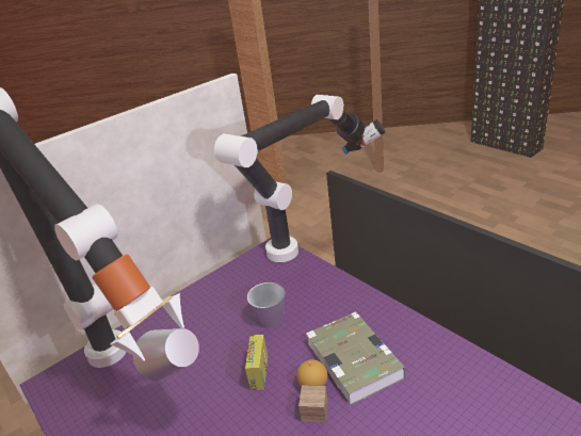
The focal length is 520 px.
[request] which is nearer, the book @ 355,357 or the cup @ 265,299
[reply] The book
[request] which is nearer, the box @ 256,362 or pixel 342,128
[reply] The box @ 256,362
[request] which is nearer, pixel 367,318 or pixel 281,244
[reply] Pixel 367,318
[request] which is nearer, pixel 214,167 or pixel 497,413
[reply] Pixel 497,413
